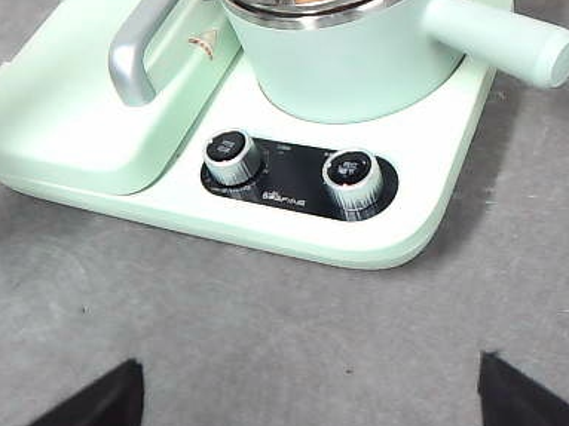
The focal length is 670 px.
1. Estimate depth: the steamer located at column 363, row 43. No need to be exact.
Roughly 0.38m from the viewpoint.
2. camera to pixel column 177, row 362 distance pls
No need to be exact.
The depth is 0.43m.
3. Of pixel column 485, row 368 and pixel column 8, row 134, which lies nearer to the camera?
Going with pixel column 485, row 368.
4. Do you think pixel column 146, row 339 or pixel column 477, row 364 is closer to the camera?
Pixel column 477, row 364 is closest.
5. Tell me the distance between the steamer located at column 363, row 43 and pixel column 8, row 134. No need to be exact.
About 0.26m, straight-line.
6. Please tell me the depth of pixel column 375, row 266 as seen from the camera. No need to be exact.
Its depth is about 0.39m.
